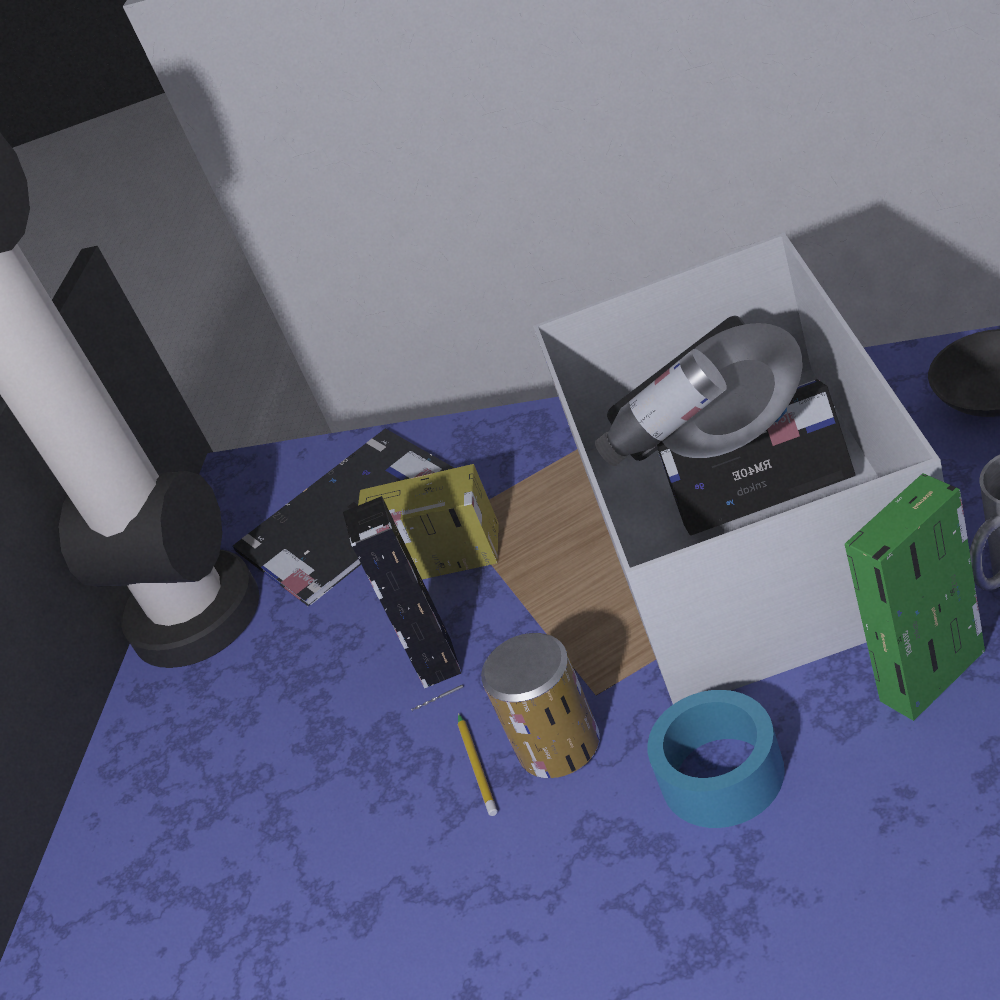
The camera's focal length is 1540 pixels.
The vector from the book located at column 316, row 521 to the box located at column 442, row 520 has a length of twenty-two centimetres.
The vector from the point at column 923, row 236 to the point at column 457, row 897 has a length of one hundred seven centimetres.
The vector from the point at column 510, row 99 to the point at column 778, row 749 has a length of ninety-four centimetres.
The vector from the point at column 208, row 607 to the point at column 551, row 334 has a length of forty-four centimetres.
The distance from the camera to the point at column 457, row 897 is one hundred twenty-five centimetres.
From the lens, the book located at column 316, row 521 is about one hundred sixty-six centimetres away.
